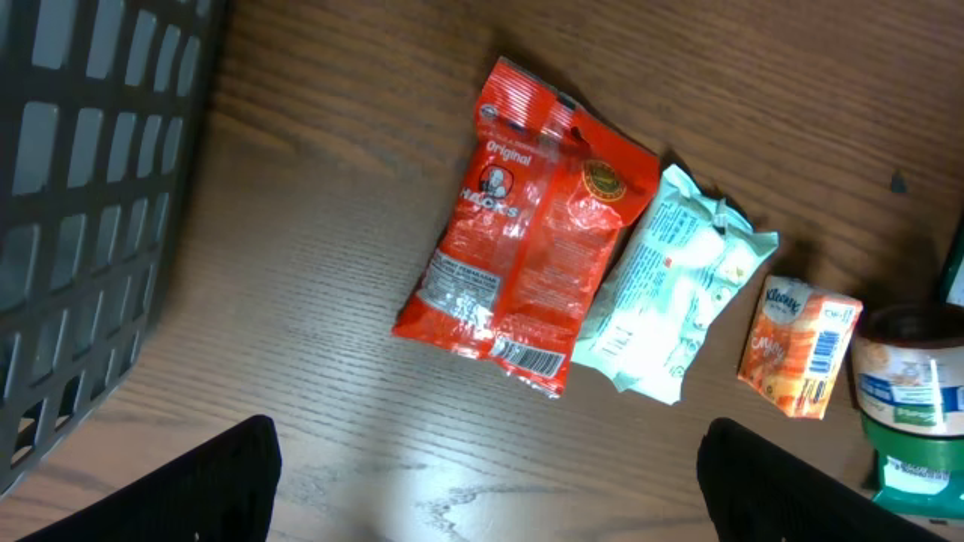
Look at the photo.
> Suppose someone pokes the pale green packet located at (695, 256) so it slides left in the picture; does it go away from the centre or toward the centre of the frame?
toward the centre
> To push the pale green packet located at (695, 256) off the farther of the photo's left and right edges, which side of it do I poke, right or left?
right
